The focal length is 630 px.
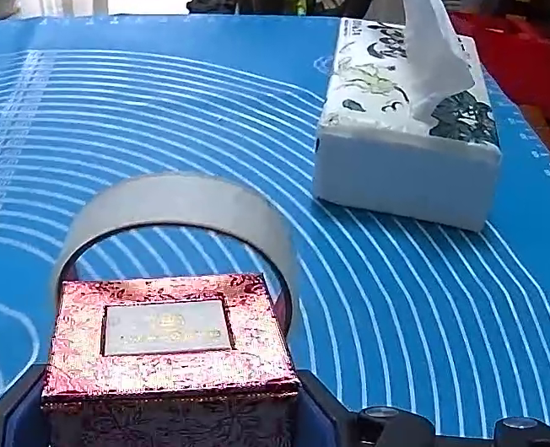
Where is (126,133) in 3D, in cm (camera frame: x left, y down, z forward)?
(8.7, -5.3, 36.3)

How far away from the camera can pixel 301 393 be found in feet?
0.39

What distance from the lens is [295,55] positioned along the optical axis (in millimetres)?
460

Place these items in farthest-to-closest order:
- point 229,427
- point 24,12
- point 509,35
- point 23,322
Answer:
1. point 24,12
2. point 509,35
3. point 23,322
4. point 229,427

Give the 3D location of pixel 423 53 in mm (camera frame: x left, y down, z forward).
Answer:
(-78, -86, 310)

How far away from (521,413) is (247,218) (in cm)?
14.5

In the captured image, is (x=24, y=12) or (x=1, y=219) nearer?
(x=1, y=219)

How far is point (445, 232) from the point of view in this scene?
12.54 inches

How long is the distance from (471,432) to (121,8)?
67.52 inches

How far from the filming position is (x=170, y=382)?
115mm

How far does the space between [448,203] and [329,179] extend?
62 millimetres

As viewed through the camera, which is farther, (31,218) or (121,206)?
(31,218)

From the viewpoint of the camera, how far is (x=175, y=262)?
0.29 m

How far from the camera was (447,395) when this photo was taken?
243 millimetres

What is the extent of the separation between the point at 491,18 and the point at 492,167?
0.90m

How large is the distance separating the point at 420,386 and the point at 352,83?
0.15m

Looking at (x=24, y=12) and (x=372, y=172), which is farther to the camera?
(x=24, y=12)

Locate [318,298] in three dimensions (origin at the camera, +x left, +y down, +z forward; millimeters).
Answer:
(-19, 33, 277)

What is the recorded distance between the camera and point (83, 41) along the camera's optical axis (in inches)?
17.99

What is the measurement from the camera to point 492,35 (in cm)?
93.5

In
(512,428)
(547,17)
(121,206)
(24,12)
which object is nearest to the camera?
(512,428)

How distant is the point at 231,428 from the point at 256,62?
36.0cm

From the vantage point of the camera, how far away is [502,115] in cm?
41.8
